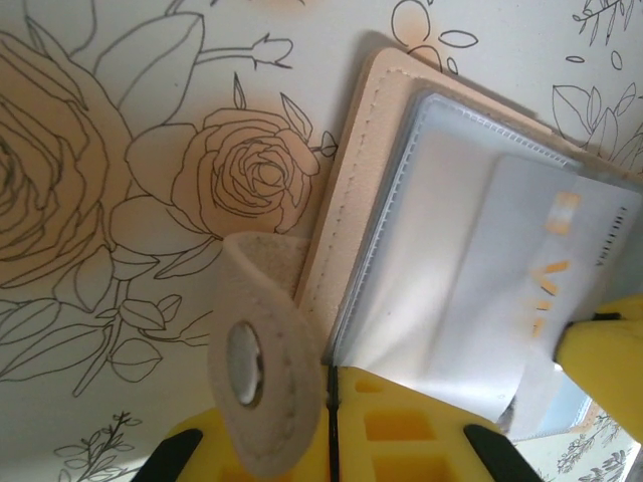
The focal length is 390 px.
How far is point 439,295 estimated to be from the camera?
0.10 metres

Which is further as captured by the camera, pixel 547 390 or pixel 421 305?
pixel 547 390

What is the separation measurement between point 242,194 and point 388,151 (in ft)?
0.10

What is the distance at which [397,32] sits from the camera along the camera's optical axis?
7.9 centimetres

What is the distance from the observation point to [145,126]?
0.06m

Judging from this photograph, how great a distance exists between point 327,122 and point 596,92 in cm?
8.8

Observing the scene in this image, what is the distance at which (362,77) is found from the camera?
7.7 cm

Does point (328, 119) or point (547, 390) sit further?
point (547, 390)

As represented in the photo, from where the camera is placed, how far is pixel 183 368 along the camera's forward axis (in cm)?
8.1

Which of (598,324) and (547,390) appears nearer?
(598,324)

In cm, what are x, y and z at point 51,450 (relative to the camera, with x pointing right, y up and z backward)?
(-5.2, -4.0, -7.4)

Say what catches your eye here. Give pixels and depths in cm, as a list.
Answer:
- white card (563, 261): 11.4 cm
- card holder (352, 191): 8.1 cm

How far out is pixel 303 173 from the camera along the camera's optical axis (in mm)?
79

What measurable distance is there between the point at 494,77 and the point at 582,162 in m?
0.04

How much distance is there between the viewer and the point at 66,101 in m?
0.06

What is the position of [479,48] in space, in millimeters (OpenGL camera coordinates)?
(35, 44, -89)

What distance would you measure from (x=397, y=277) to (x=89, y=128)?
66 millimetres

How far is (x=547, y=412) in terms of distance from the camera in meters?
0.14
